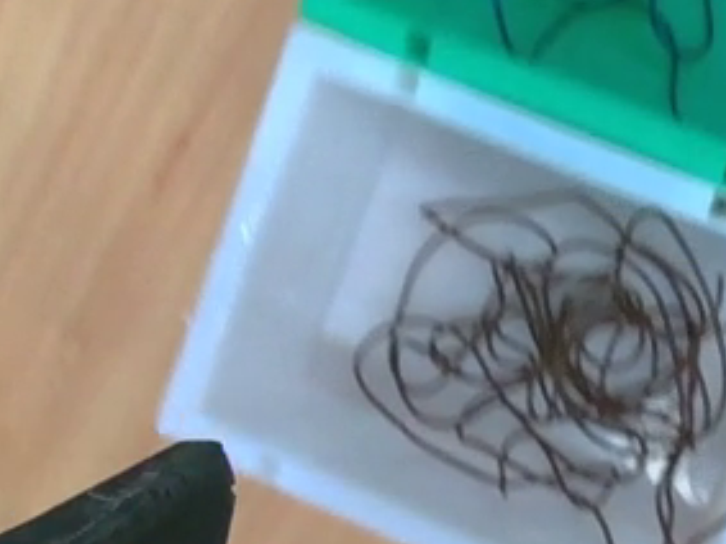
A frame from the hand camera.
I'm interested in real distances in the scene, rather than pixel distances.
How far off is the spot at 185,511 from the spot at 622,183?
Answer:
Roughly 17.3 cm in a straight line.
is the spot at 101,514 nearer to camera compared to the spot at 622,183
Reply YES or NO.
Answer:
YES
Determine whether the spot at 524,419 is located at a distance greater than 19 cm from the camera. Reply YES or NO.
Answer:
YES
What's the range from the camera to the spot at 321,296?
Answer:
The camera is 36.5 cm from the spot at 321,296.
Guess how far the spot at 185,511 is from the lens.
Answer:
Close to 13.8 cm.
